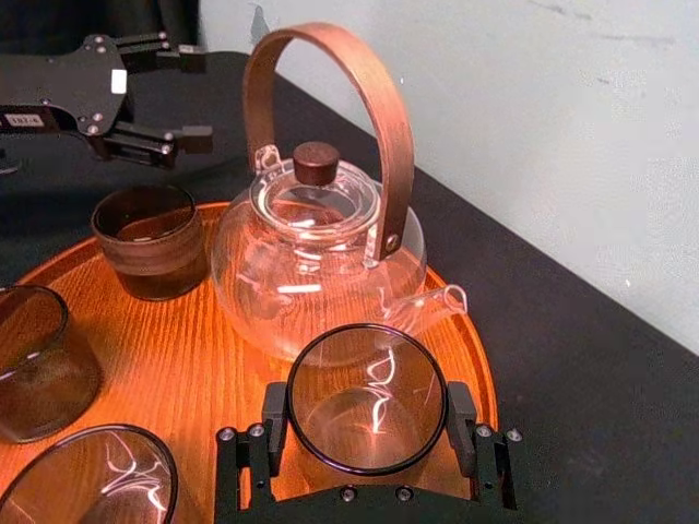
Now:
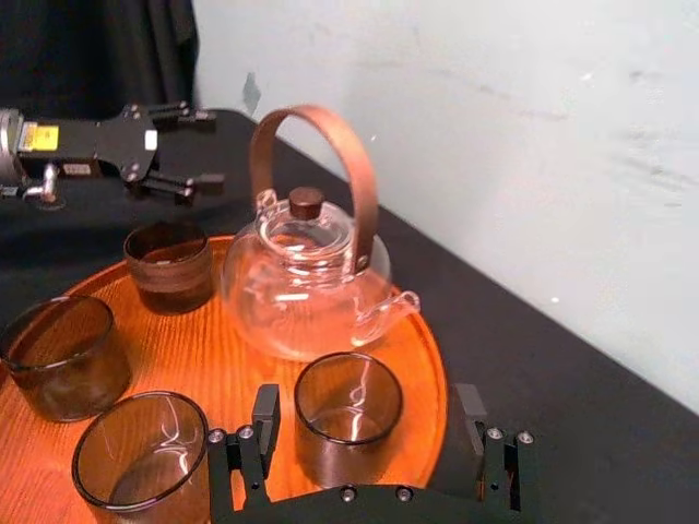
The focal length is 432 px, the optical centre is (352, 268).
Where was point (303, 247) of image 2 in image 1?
[312, 222]
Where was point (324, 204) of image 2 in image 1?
[341, 165]
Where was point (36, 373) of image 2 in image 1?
out of view
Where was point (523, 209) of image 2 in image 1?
[594, 169]
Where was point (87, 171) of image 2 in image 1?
[39, 123]
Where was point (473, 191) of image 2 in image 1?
[527, 146]
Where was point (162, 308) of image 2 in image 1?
[144, 292]
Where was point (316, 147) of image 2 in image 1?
[333, 94]
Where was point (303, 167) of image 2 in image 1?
[318, 117]
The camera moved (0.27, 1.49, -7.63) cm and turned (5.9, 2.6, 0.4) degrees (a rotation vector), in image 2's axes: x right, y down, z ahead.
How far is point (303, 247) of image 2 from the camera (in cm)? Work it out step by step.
Same point in image 1: (312, 222)
Lens distortion: small
With the camera's turn undone = (312, 222) rotated by (-5.9, -2.6, -0.4) degrees = (292, 267)
Disparity in y = 267 − 247 = 20 px
Pixels from centre = 267 − 268 = -1 px
Depth = (focal length × move down − pixels from centre × move ahead) / disparity = (432 × 1.49 − (-1) × (-7.63)) / 20 = (643.68 − 7.63) / 20 = 636.05 / 20 = 31.8 cm
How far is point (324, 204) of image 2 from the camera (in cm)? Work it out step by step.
Same point in image 1: (341, 165)
Lens distortion: small
With the camera's turn undone = (341, 165) rotated by (-5.9, -2.6, -0.4) degrees = (321, 211)
Disparity in y = 211 − 204 = 7 px, too small to triangulate
Depth ≈ 35.0 cm
